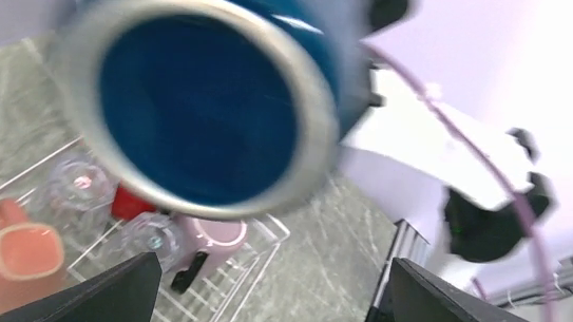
Compared with the jaws, the salmon-orange mug is off to the left.
For the fingertips to be even with the salmon-orange mug, the arm must advance 9 cm.
